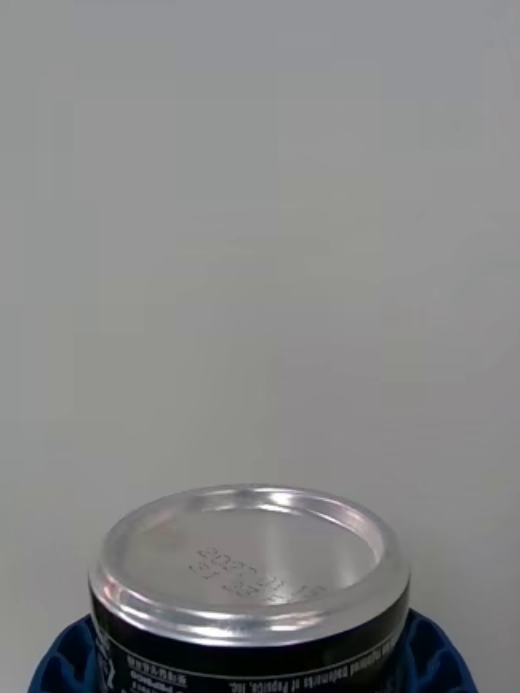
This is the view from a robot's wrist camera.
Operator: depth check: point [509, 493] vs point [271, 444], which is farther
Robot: Point [271, 444]
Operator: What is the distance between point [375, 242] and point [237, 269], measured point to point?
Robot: 50 mm
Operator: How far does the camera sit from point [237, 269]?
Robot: 220 mm
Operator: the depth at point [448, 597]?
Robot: 216 mm
